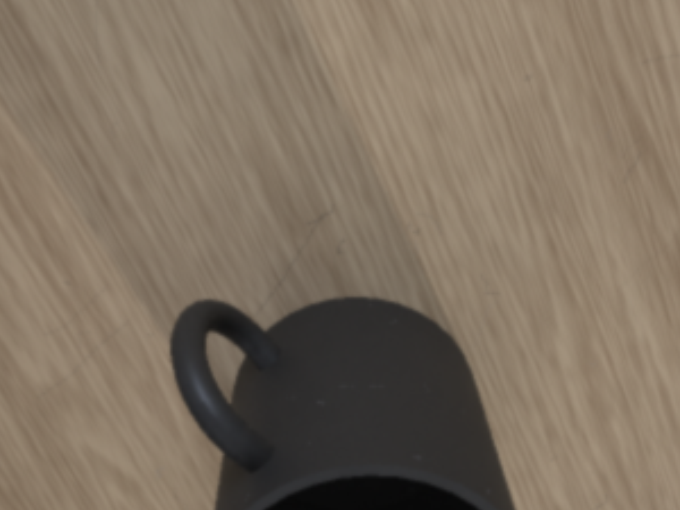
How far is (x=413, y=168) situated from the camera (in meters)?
0.319

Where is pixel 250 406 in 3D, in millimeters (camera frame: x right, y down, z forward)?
(-27, 46, 296)

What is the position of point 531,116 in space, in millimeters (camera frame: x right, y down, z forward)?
(60, -44, 314)

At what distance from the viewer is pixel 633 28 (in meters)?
0.305

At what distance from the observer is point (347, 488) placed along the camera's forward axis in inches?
14.13

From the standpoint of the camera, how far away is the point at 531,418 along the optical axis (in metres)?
0.354

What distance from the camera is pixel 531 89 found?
31.1 cm

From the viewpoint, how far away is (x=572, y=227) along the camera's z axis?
0.328 metres

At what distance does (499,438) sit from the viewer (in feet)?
1.172

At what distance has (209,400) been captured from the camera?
25.2 centimetres
